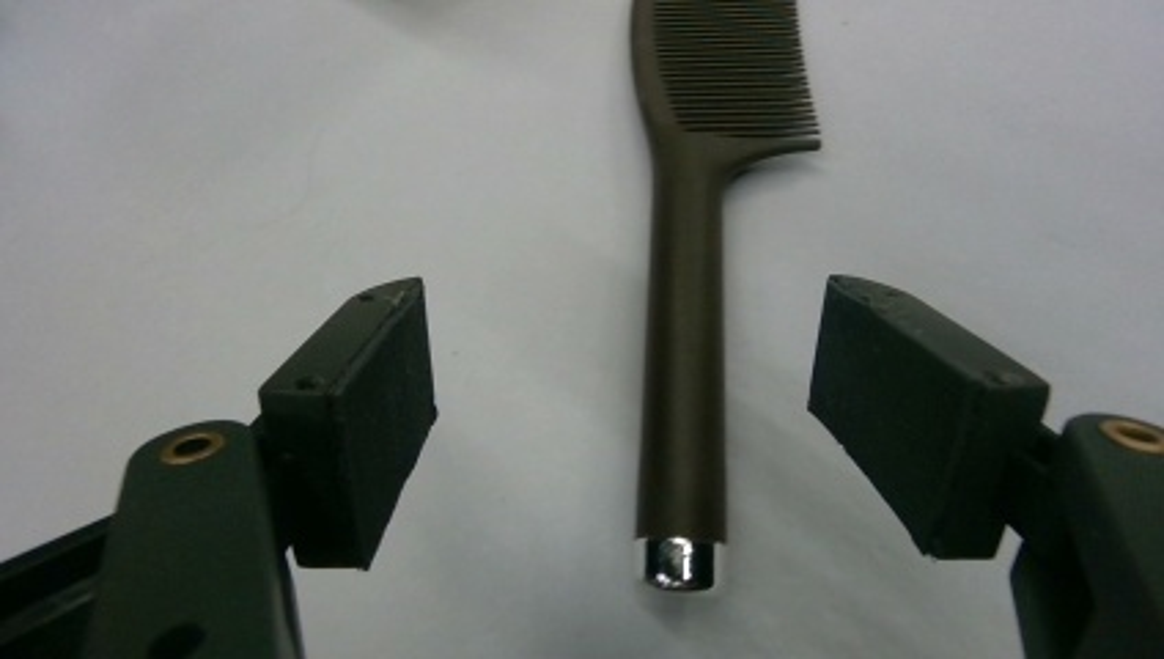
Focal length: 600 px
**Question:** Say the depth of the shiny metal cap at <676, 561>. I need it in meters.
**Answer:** 0.120 meters

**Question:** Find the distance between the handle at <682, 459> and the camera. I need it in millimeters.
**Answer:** 126 millimeters

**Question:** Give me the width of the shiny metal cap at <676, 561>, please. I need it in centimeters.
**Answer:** 1.0 centimeters

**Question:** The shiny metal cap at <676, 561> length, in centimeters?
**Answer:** 1.7 centimeters

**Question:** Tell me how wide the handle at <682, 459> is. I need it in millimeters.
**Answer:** 17 millimeters

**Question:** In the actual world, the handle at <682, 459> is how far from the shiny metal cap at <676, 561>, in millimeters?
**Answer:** 20 millimeters

